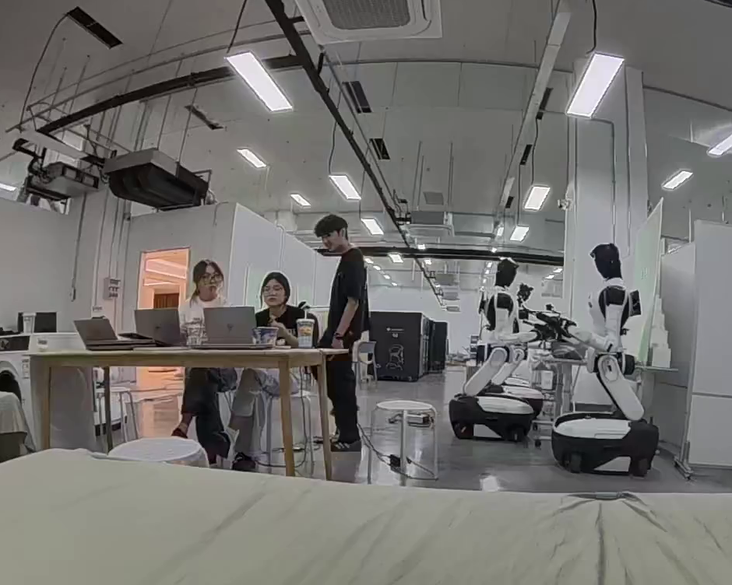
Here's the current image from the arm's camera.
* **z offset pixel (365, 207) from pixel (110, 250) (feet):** 5.1
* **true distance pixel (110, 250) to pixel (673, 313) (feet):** 26.9
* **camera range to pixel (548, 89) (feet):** 20.1
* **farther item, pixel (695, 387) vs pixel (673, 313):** pixel (673, 313)
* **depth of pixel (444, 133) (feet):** 26.1
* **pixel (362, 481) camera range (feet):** 7.8
